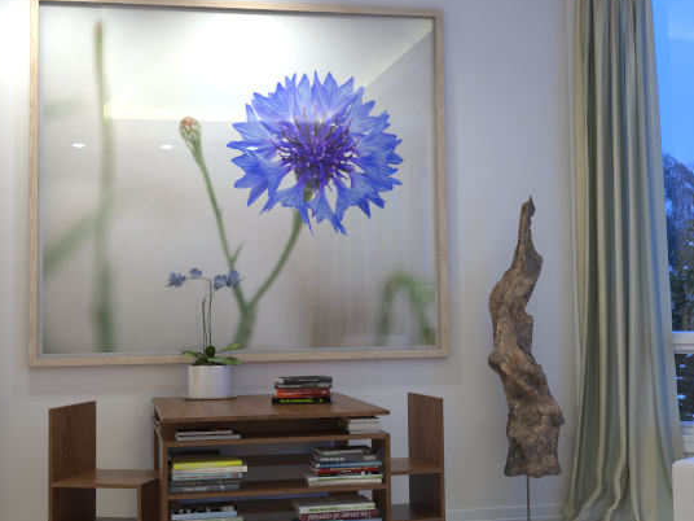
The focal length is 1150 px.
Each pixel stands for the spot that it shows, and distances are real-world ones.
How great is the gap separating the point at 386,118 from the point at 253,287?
0.90 m

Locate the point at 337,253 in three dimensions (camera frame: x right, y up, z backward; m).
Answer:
(-0.04, 0.03, -4.71)

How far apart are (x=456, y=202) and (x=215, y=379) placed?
1.27 m

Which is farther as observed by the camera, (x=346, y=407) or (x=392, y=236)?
(x=392, y=236)

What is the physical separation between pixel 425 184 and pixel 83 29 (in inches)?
59.9

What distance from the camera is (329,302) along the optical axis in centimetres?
469

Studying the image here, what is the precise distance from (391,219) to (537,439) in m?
1.07

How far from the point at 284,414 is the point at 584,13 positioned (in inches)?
90.3

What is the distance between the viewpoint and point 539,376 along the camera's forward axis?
180 inches

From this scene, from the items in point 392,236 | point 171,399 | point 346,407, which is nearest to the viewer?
point 346,407

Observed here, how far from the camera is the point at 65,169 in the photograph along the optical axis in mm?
4501

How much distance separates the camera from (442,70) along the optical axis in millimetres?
4812

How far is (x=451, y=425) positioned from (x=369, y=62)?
155cm

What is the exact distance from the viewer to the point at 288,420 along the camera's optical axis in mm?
3939

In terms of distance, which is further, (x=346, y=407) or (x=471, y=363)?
(x=471, y=363)

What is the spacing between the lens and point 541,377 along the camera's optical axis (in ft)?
15.0

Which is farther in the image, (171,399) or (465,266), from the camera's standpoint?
(465,266)

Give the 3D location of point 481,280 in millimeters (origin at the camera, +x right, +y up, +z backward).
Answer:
(566, -84, -4837)

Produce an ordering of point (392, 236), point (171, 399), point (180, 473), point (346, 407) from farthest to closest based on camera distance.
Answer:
point (392, 236) > point (171, 399) > point (346, 407) > point (180, 473)

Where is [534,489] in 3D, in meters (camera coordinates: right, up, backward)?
(0.79, -0.96, -4.84)

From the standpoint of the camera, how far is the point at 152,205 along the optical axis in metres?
4.56

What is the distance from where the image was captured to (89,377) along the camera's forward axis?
4496 millimetres

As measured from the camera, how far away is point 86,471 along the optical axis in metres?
4.20
